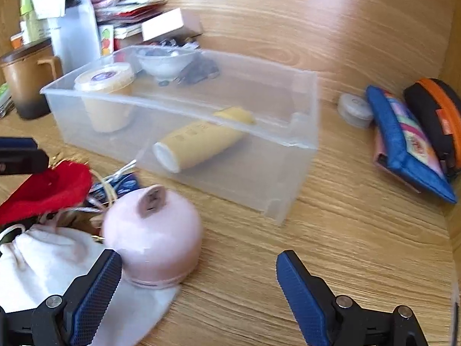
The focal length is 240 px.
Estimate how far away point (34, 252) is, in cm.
10.7
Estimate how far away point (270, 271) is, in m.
0.153
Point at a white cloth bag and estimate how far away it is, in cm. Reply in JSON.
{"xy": [49, 268], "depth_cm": 10.4}
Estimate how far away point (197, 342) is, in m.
0.120
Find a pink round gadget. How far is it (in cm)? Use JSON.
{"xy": [156, 237], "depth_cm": 11.9}
